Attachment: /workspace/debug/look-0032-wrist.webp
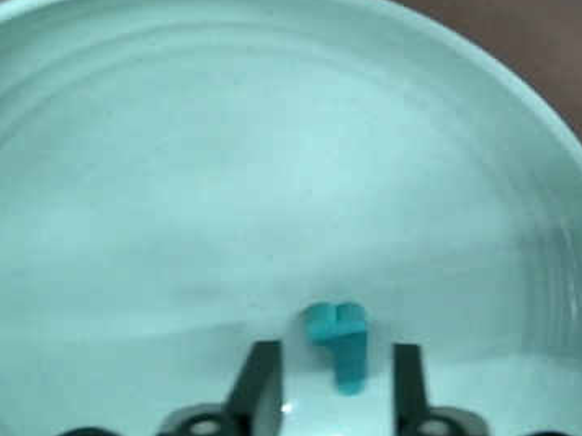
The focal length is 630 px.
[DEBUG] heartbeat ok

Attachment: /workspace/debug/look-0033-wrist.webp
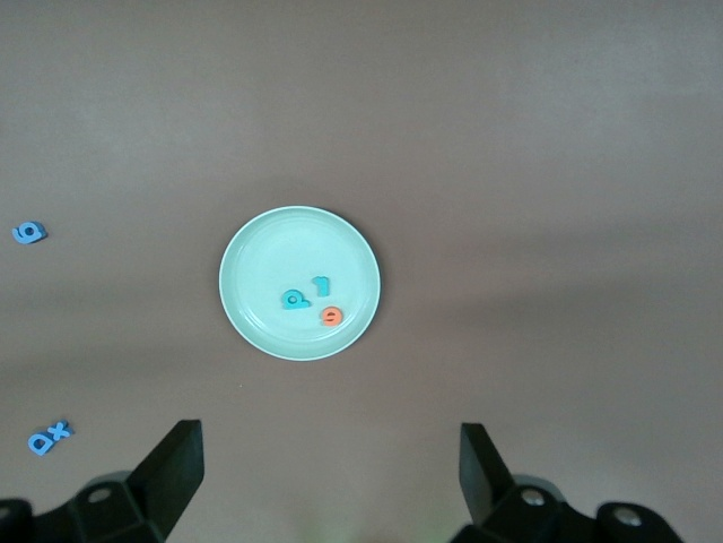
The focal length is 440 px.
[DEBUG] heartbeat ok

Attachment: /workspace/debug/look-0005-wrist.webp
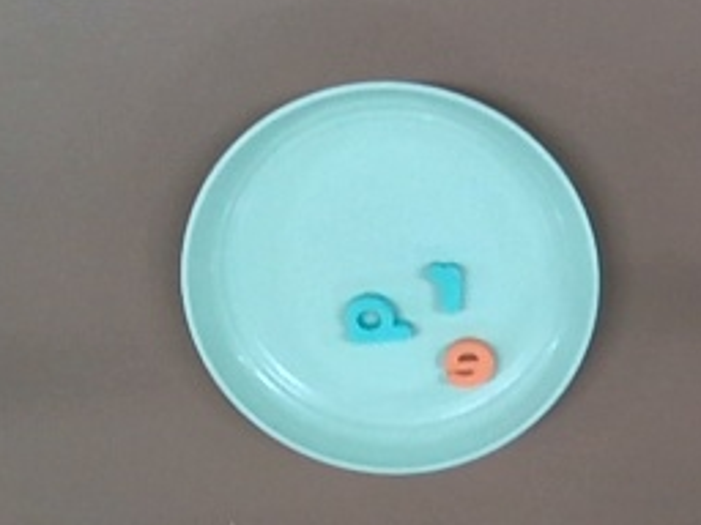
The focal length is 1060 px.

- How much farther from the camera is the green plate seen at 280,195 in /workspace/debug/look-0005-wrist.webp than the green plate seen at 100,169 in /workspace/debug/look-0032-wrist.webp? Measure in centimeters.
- 35.9cm
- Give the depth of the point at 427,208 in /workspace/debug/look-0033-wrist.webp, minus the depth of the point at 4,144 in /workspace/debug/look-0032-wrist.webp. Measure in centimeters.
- 38.8cm
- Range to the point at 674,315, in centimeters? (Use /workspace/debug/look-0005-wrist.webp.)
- About 52.0cm
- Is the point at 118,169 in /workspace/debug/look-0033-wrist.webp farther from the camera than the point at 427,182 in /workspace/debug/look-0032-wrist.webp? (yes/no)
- Yes
